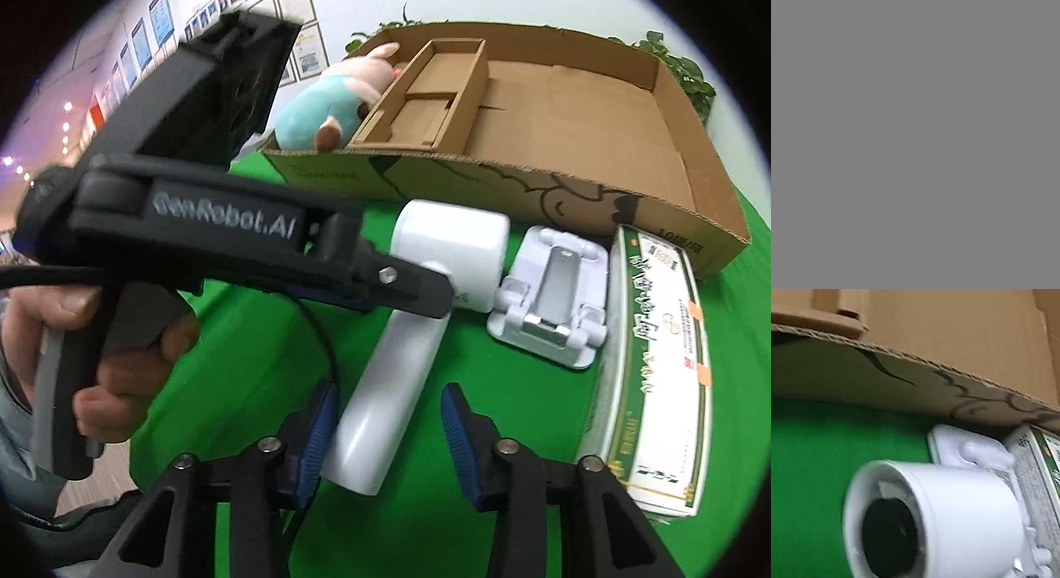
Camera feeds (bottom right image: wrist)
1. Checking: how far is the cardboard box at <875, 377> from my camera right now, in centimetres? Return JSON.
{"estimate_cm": 15.6}
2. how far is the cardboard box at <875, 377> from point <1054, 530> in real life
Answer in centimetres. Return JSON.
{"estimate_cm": 13.7}
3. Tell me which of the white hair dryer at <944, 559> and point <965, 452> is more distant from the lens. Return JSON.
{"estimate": "point <965, 452>"}
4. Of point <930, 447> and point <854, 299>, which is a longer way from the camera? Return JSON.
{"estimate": "point <930, 447>"}
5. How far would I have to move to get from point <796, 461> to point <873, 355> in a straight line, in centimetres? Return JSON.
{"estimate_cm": 6.1}
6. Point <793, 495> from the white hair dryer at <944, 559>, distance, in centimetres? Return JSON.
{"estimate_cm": 7.5}
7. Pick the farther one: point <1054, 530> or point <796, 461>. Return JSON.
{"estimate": "point <1054, 530>"}
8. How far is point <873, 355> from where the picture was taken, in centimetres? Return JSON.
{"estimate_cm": 13.5}
